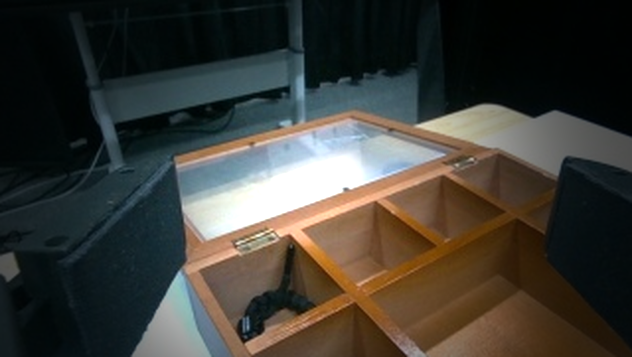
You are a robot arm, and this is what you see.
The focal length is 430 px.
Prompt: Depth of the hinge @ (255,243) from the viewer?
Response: Around 25 cm

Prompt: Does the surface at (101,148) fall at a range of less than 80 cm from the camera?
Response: No

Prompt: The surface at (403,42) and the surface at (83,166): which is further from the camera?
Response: The surface at (403,42)

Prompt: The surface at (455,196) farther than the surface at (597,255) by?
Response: Around 22 cm

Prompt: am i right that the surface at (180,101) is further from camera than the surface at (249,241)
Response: Yes

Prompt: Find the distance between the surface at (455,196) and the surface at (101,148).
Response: Around 189 cm

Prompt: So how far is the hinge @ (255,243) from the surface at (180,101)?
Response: Around 152 cm

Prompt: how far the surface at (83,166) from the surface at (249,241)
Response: Around 181 cm

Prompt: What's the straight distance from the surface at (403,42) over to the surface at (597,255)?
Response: Around 269 cm

